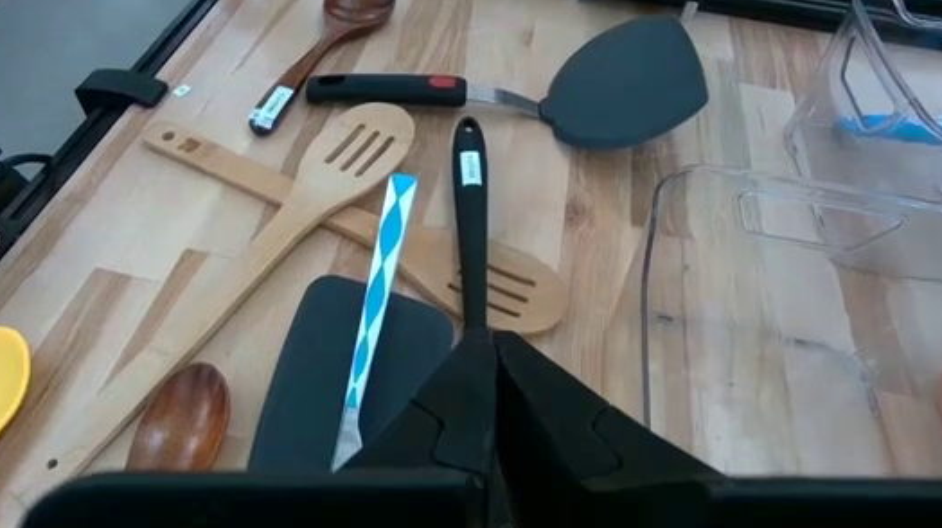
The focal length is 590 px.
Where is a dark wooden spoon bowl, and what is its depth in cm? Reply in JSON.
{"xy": [182, 422], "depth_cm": 27.2}
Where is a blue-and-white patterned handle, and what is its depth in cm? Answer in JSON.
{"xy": [403, 182], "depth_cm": 30.2}
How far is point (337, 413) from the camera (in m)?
0.264
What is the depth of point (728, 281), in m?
0.361
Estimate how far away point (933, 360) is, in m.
0.335
